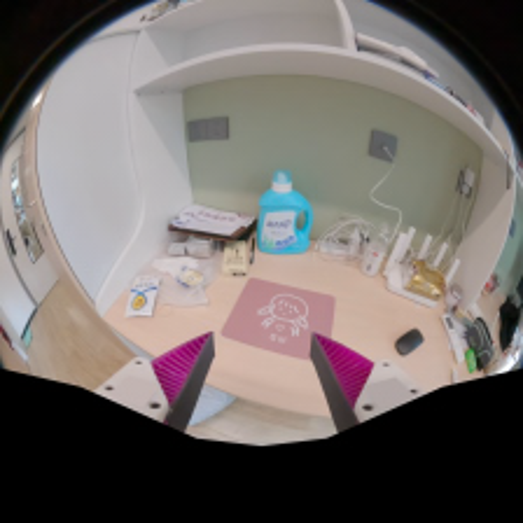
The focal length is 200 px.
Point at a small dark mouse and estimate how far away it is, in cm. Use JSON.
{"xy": [409, 342], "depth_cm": 39.7}
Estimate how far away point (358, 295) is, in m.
0.561
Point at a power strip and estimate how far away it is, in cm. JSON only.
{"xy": [372, 260], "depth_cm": 57.5}
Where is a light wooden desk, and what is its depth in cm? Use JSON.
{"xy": [257, 388], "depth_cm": 36.7}
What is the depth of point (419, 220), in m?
0.560
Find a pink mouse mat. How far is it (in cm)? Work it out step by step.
Position in the image: (276, 318)
Opposite edges: (233, 307), (331, 331)
Apparent size = sqrt((331 - 233)^2 + (331 - 307)^2) = 101 px
True size: about 26.2 cm
Depth = focal length * true size / apparent size = 200 * 26.2 / 101 = 51.9 cm
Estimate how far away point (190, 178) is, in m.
0.766
